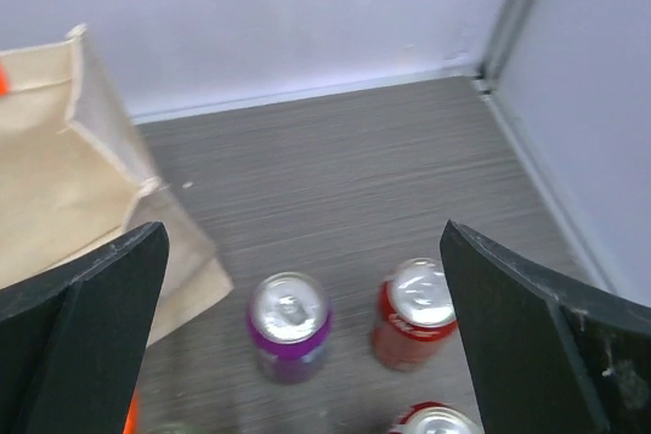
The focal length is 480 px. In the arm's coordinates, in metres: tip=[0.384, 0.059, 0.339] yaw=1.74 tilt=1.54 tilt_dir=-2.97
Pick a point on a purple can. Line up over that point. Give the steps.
Purple can: pixel (289, 314)
Going straight down, the gripper lands at: (307, 432)
Offset right in the picture ~ -0.012 m
Offset up in the picture ~ 0.058 m
Picture right, in the arm's axes = (cos(yaw), sin(yaw)) = (cos(1.74), sin(1.74)) = (-0.168, 0.986)
Picture up, in the arm's axes = (-sin(yaw), cos(yaw)) = (-0.986, -0.168)
Move = offset right * picture right + offset up * picture up = -0.012 * (-0.168, 0.986) + 0.058 * (-0.986, -0.168) = (-0.055, -0.022) m
Goal = tip + move = (0.384, 0.059) + (-0.055, -0.022) = (0.329, 0.037) m
Length of the move = sqrt((-0.055)**2 + (-0.022)**2) = 0.059 m
Lined up to begin with (within 0.02 m)? 0.059 >= 0.02, so no
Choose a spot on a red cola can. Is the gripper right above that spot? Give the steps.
Red cola can: pixel (430, 433)
Going straight down, the gripper lands at: (307, 432)
Offset right in the picture ~ 0.079 m
Offset up in the picture ~ -0.021 m
Picture right, in the arm's axes = (cos(yaw), sin(yaw)) = (cos(1.74), sin(1.74)) = (-0.168, 0.986)
Picture up, in the arm's axes = (-sin(yaw), cos(yaw)) = (-0.986, -0.168)
Move = offset right * picture right + offset up * picture up = 0.079 * (-0.168, 0.986) + (-0.021) * (-0.986, -0.168) = (0.007, 0.081) m
Goal = tip + move = (0.384, 0.059) + (0.007, 0.081) = (0.391, 0.140) m
Length of the move = sqrt(0.007**2 + 0.081**2) = 0.081 m
Lined up (within 0.02 m)? 0.081 >= 0.02, so no
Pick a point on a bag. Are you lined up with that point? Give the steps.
Bag: pixel (41, 168)
Going straight down, the gripper lands at: (307, 432)
Offset right in the picture ~ -0.222 m
Offset up in the picture ~ 0.172 m
Picture right, in the arm's axes = (cos(yaw), sin(yaw)) = (cos(1.74), sin(1.74)) = (-0.168, 0.986)
Picture up, in the arm's axes = (-sin(yaw), cos(yaw)) = (-0.986, -0.168)
Move = offset right * picture right + offset up * picture up = -0.222 * (-0.168, 0.986) + 0.172 * (-0.986, -0.168) = (-0.132, -0.248) m
Goal = tip + move = (0.384, 0.059) + (-0.132, -0.248) = (0.252, -0.189) m
Length of the move = sqrt((-0.132)**2 + (-0.248)**2) = 0.281 m
Lined up (within 0.02 m)? 0.281 >= 0.02, so no
